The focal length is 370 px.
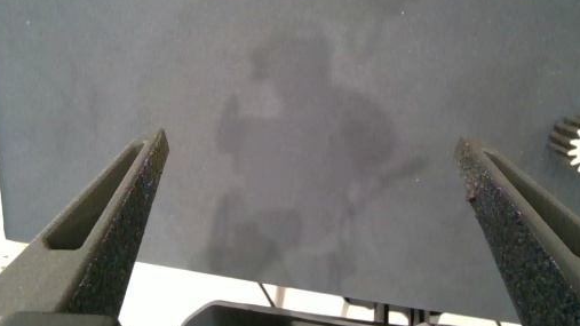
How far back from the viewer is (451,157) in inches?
12.12

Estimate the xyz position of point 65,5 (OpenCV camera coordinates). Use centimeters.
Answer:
(-17.3, -12.2, 27.7)

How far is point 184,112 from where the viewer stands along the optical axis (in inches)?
11.87

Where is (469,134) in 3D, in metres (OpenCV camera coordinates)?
(0.144, -0.023, 0.302)

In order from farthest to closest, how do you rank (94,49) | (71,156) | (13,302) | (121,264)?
1. (71,156)
2. (94,49)
3. (121,264)
4. (13,302)

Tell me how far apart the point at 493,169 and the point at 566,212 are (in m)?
0.020

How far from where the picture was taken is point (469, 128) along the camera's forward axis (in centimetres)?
30.0

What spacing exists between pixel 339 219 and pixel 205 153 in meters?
0.129

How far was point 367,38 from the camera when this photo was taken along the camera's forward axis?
0.920ft

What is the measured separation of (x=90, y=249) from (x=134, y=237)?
0.023 m

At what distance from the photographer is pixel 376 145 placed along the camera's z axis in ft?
1.006

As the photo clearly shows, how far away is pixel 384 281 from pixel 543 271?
279mm

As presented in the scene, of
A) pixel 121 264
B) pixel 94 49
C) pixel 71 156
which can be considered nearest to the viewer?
pixel 121 264

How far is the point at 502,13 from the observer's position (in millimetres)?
273

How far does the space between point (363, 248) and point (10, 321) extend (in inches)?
11.89

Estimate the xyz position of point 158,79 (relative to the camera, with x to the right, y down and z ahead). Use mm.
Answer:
(-106, -67, 293)

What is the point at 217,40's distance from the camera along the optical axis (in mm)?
283

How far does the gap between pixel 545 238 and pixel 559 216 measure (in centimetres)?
1.3

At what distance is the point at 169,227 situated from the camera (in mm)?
335

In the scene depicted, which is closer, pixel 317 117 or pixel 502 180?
pixel 502 180

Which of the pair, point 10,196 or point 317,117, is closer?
point 317,117

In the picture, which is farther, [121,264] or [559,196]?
[559,196]

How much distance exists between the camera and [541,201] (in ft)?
0.318
